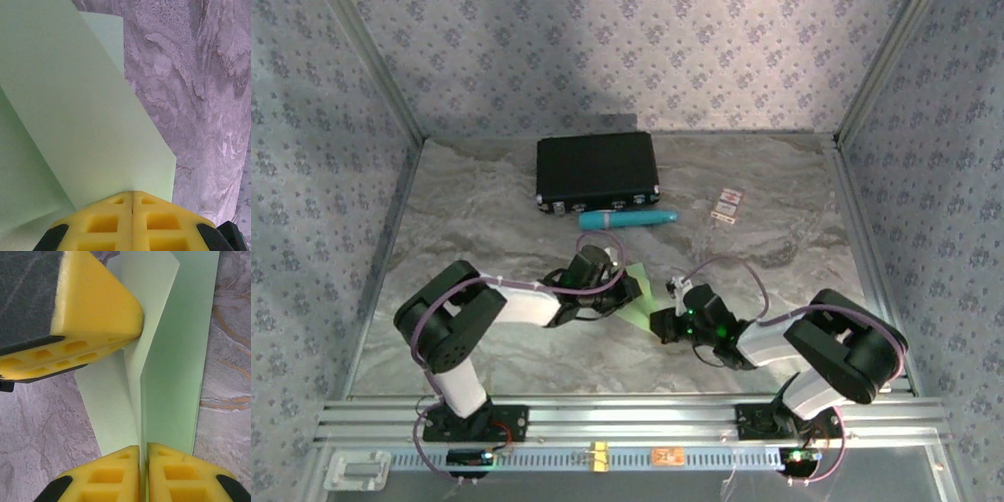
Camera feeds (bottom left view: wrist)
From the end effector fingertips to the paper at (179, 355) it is 2.0 in.
